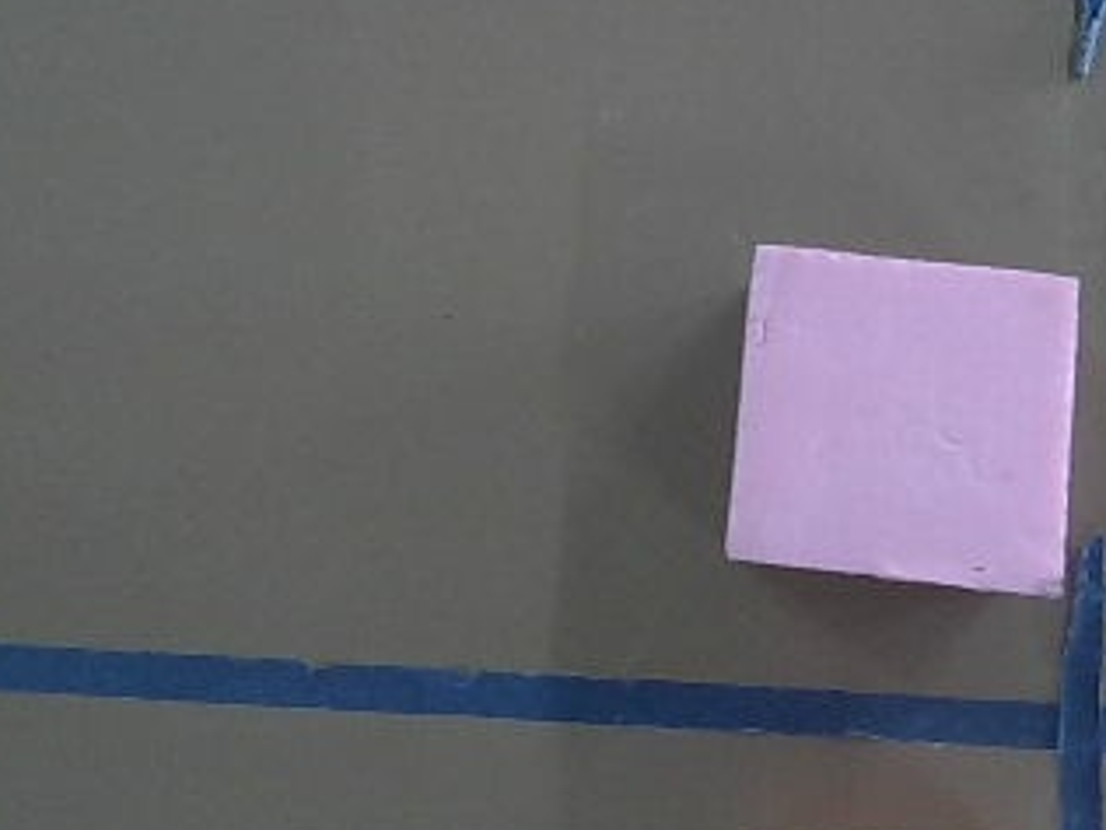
> Which of the image's two halves, right or left, should you print if you want the pink block seen at (904, 397) out of the print?
left
> Which edge of the photo, left or right, is the pink block seen at (904, 397) nearer to?
right
